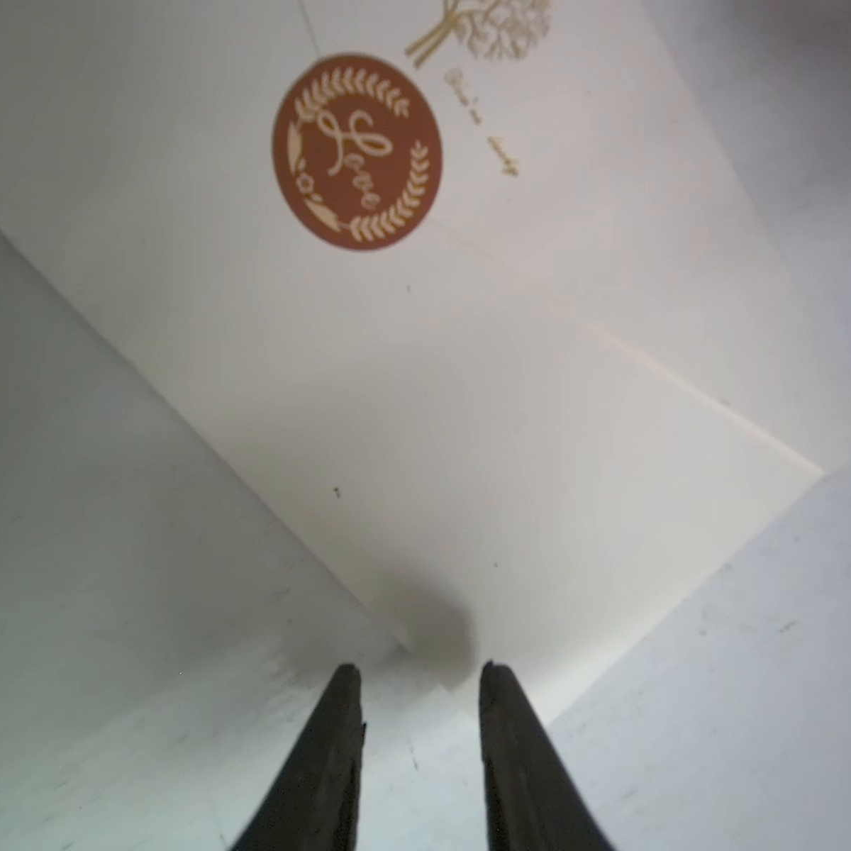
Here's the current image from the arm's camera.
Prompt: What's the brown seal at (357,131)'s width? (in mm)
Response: 30 millimetres

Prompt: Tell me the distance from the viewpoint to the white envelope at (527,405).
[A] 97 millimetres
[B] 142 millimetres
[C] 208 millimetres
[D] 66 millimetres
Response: [A]

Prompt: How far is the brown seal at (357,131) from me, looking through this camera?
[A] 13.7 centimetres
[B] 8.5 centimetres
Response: [B]

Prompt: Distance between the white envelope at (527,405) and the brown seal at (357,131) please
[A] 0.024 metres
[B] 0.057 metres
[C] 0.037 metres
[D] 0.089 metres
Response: [B]

